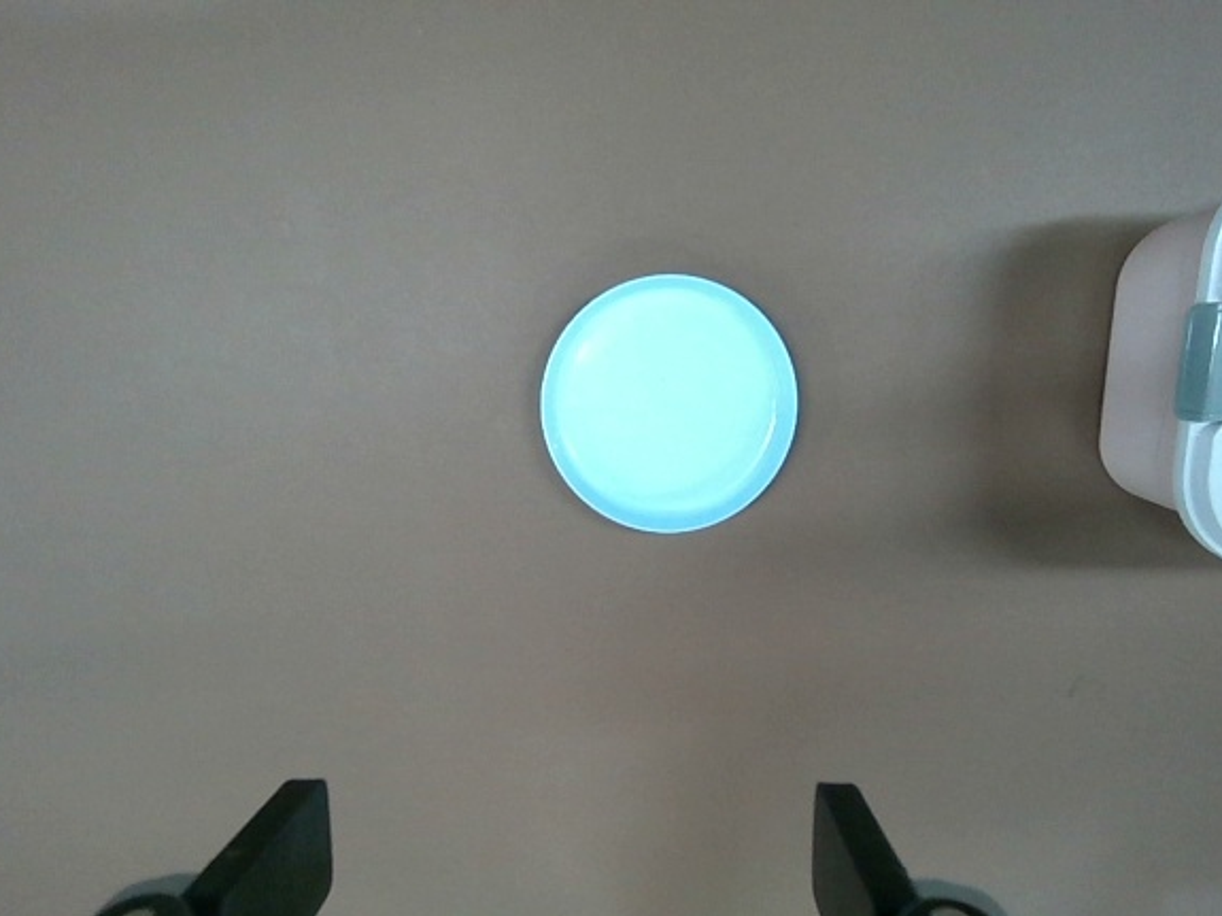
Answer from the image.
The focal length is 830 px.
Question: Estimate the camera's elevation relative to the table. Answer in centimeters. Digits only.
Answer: 62.0

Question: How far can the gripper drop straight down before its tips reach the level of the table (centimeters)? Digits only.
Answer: 47.1

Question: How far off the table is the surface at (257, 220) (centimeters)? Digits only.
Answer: 0.0

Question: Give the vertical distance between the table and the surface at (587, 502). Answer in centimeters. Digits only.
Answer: 1.6

